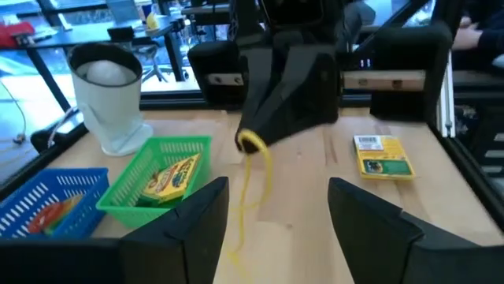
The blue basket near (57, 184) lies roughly 424 millimetres from the fingertips.
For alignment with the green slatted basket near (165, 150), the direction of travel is left.
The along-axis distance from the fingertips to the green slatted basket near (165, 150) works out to 307 millimetres.
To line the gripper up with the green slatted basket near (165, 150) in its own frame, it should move 162 millimetres left and 102 millimetres down.
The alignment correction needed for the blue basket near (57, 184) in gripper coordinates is 316 millimetres left and 135 millimetres down.
